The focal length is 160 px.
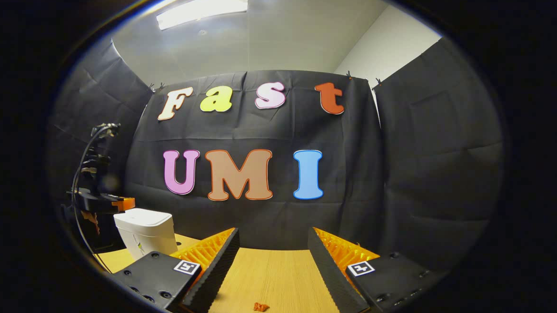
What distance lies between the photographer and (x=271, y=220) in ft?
2.502

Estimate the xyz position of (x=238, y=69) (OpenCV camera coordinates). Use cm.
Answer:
(-55.1, -146.2, 189.6)

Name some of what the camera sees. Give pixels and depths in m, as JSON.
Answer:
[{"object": "tabletop", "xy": [277, 281], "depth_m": 0.420}]

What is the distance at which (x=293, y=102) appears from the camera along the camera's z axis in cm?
95.7

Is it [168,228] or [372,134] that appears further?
[372,134]

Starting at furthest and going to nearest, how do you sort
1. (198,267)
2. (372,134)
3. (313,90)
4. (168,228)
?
1. (313,90)
2. (372,134)
3. (168,228)
4. (198,267)

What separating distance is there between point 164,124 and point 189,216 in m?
0.753

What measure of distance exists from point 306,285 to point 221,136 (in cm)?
94.6

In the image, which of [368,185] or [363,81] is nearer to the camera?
[368,185]

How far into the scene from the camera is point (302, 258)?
0.638m

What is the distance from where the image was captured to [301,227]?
0.754m

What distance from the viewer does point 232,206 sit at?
76.6 centimetres

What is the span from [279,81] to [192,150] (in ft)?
2.631

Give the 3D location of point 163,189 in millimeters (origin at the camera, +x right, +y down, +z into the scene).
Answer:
(-731, 213, 768)

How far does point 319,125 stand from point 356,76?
113.4 centimetres

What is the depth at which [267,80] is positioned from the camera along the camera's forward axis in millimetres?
1040

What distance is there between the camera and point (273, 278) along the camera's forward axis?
442 mm

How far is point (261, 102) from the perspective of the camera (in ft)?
3.147
